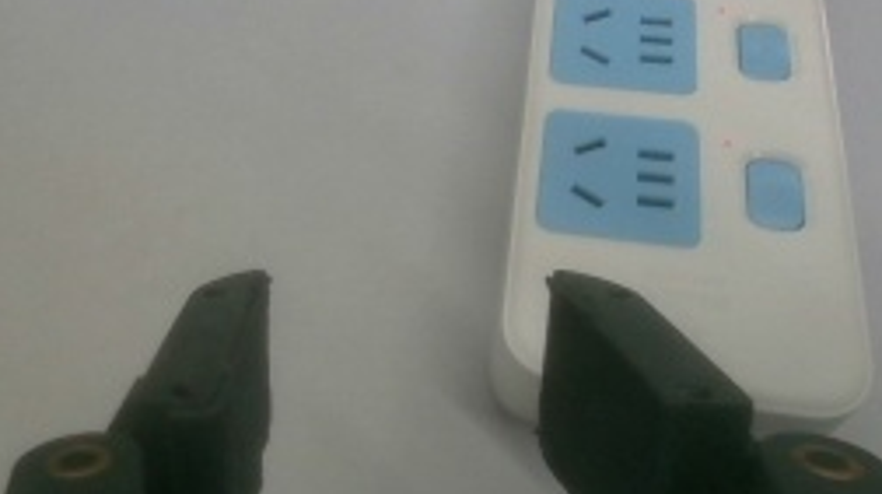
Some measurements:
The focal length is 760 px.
**Question:** If this photo were placed immediately to the right of another photo, would the power strip be closer to the join than to this photo's outer edge?
**Answer:** No.

**Question:** Sliding the blue switch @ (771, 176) straight sideways out of the frame, which way is the shorter trip, right or left?
**Answer:** Right.

